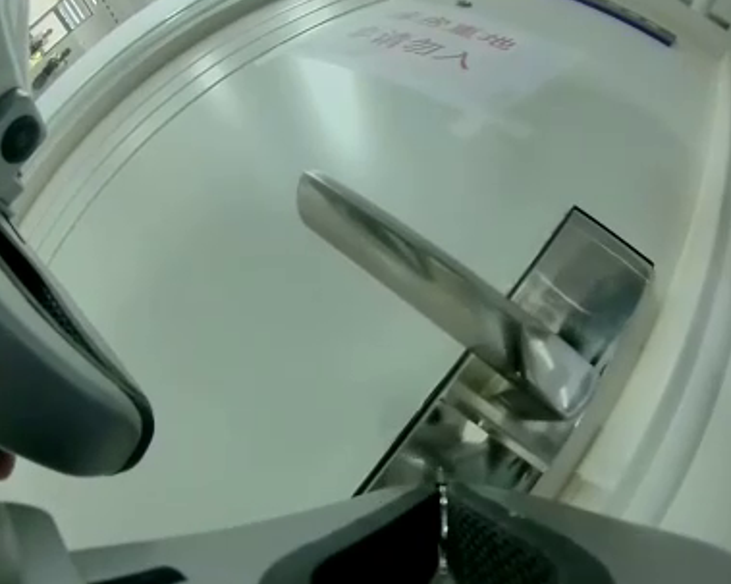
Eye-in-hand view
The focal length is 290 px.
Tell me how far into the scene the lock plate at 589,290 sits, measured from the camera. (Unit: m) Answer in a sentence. The lock plate at 589,290 has a depth from the camera of 0.128 m.
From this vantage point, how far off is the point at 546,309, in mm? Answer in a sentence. From the viewpoint of this photo, the point at 546,309 is 130 mm away.
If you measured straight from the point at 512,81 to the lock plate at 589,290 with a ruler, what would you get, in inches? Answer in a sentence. The point at 512,81 and the lock plate at 589,290 sit about 8.4 in from each other.
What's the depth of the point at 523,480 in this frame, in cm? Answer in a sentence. The point at 523,480 is at a depth of 9.5 cm.
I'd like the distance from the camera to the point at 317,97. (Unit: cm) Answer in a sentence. Relative to the camera, the point at 317,97 sits at a depth of 25.6 cm.
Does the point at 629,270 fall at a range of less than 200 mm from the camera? yes
